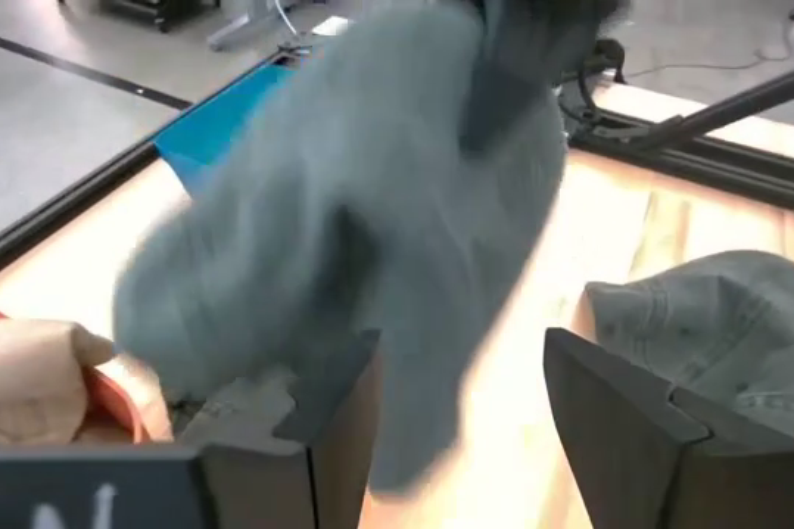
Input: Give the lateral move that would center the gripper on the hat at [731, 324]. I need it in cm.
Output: Right 23.7 centimeters
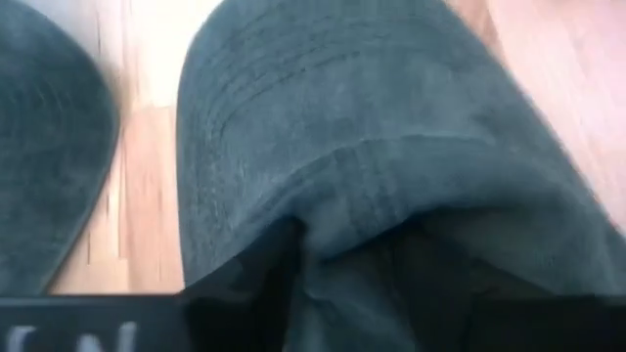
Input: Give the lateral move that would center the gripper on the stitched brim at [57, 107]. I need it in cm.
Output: Left 13.2 centimeters
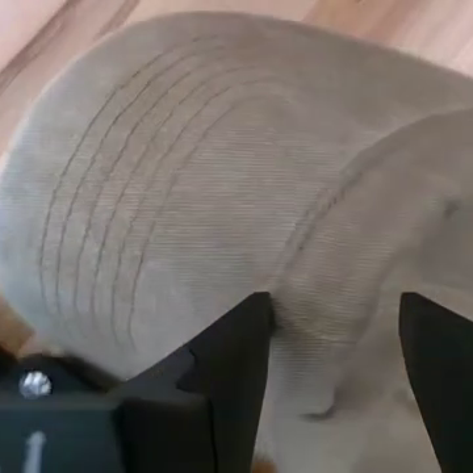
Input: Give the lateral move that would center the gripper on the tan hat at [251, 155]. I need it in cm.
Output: Left 2.3 centimeters
